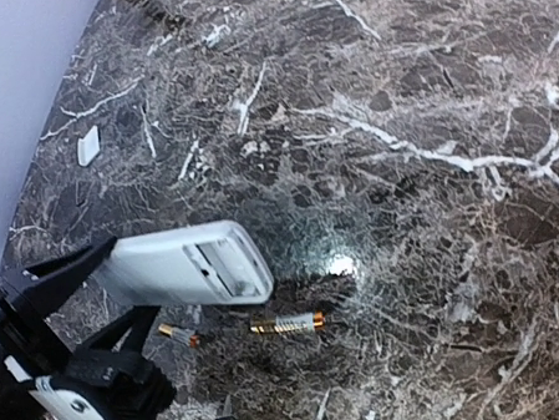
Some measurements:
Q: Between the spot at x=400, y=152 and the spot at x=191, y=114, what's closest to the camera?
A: The spot at x=400, y=152
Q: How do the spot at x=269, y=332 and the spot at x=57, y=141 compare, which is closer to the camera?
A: The spot at x=269, y=332
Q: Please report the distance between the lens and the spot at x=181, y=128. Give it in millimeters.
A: 397 millimetres
